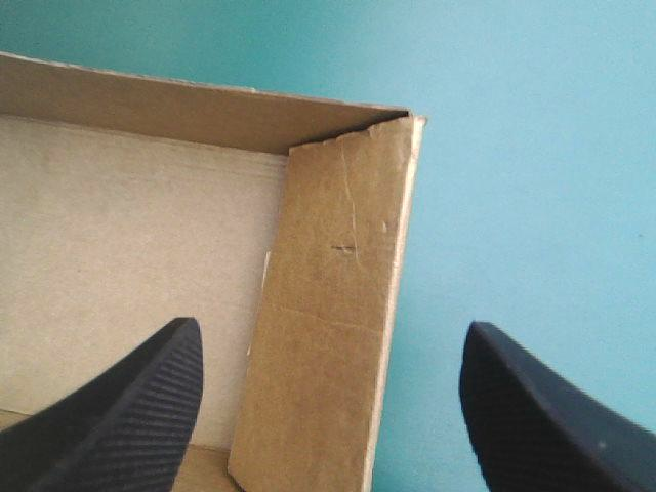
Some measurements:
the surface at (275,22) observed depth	33 cm.
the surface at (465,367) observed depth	12 cm.
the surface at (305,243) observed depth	26 cm.
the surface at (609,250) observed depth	30 cm.
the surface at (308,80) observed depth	32 cm.
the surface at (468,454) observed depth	29 cm.
